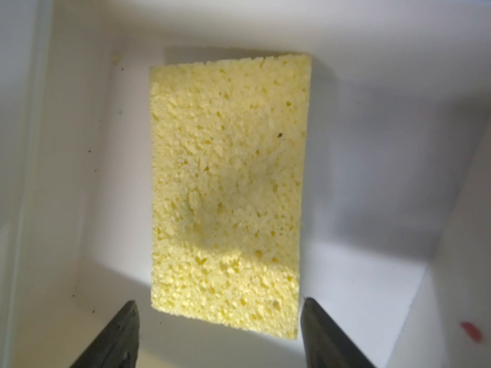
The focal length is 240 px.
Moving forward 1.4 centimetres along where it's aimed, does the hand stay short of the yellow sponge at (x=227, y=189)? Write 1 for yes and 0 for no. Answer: 1
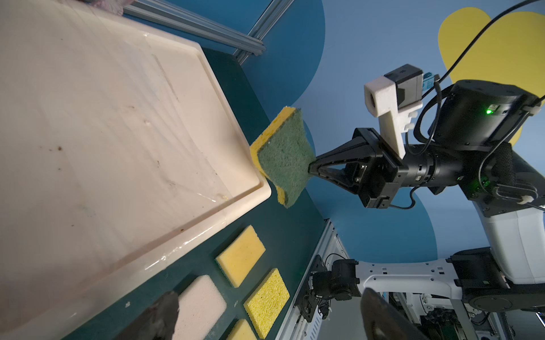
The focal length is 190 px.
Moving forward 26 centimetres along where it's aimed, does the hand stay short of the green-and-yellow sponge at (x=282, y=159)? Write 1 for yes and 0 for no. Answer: 0
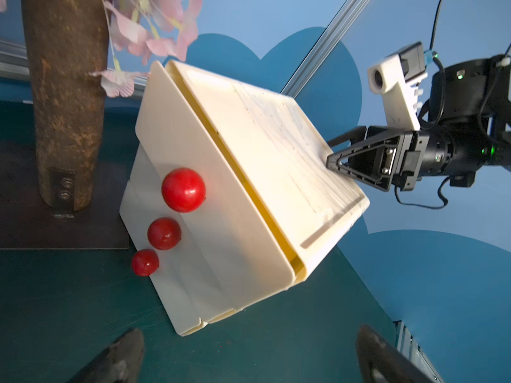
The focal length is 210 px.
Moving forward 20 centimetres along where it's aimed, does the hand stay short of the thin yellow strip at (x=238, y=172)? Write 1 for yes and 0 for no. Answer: 0
